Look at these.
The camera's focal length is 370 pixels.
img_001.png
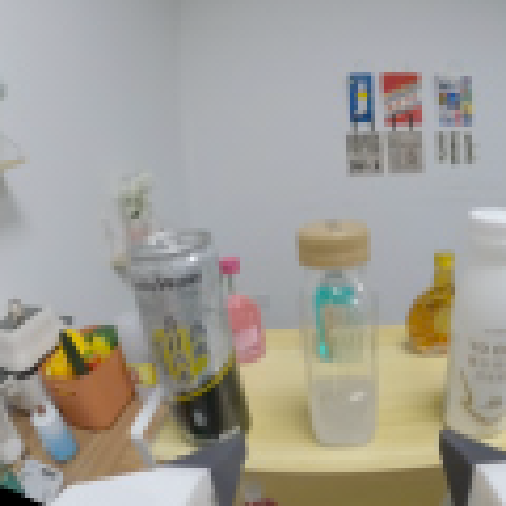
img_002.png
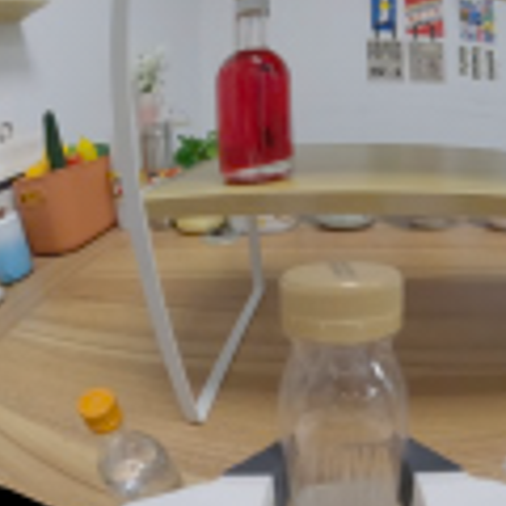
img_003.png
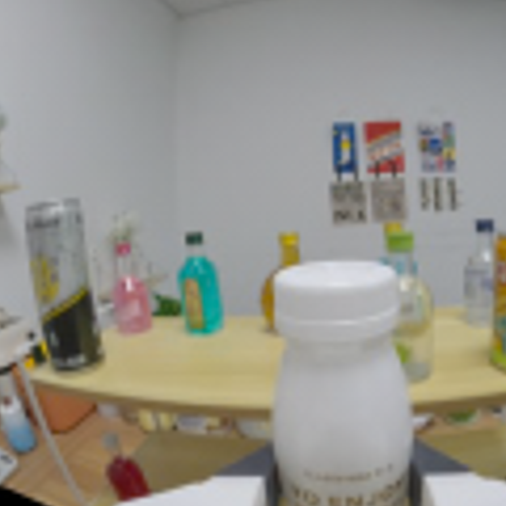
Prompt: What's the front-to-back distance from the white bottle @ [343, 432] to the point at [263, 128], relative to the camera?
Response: The range offset of the point at [263, 128] beyond the white bottle @ [343, 432] is 197.0 centimeters.

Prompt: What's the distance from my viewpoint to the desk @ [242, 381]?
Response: Relative to the camera, the desk @ [242, 381] sits at a depth of 25.0 centimeters.

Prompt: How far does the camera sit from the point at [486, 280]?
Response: Relative to the camera, the point at [486, 280] sits at a depth of 27.3 centimeters.

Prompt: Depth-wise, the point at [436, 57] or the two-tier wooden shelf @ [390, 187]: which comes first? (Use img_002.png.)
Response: Of the two-tier wooden shelf @ [390, 187] and the point at [436, 57], the one nearer the lens is the two-tier wooden shelf @ [390, 187].

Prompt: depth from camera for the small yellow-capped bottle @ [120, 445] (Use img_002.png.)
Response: The image puts the small yellow-capped bottle @ [120, 445] at a depth of 14.0 centimeters.

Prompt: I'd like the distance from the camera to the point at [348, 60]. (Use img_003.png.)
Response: The image puts the point at [348, 60] at a depth of 187.2 centimeters.

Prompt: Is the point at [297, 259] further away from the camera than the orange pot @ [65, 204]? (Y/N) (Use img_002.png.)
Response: N

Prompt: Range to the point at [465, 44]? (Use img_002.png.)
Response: The point at [465, 44] sits 147.6 centimeters from the camera.

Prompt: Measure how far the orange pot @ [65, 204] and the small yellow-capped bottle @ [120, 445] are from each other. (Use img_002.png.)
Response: The small yellow-capped bottle @ [120, 445] lies at a distance from the orange pot @ [65, 204] of about 55.6 centimeters.

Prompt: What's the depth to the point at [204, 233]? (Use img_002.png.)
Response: From the lens, the point at [204, 233] is about 62.7 centimeters away.

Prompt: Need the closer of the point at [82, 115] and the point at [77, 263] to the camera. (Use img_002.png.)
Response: Between the point at [77, 263] and the point at [82, 115], the nearer to the camera turns out to be the point at [77, 263].

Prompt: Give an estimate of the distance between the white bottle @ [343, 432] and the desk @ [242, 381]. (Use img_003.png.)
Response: The white bottle @ [343, 432] and the desk @ [242, 381] are 17.4 centimeters apart.

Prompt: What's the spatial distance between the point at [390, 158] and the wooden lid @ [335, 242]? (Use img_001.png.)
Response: Between the point at [390, 158] and the wooden lid @ [335, 242], the distance is 185.5 centimeters.

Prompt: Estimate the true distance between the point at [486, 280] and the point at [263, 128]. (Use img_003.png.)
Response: The actual distance between the point at [486, 280] and the point at [263, 128] is close to 193.6 centimeters.

